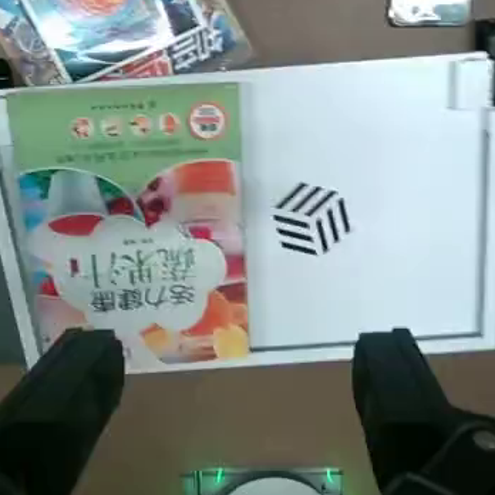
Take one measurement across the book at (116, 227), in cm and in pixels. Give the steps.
Actual size ≈ 18.7 cm
Opposite edges: (18, 232), (242, 222)
Apparent size = √((242 − 18)² + (232 − 222)²) = 224 px
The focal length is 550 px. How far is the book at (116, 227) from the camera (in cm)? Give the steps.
Distance = focal length × actual size / apparent size = 550 × 18.7 / 224 = 45.9 cm
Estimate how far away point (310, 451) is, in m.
0.67
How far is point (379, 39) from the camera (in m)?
0.54
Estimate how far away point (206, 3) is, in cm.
51.8
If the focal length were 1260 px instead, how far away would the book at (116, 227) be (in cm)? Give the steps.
Distance = focal length × actual size / apparent size = 1260 × 18.7 / 224 = 105.2 cm
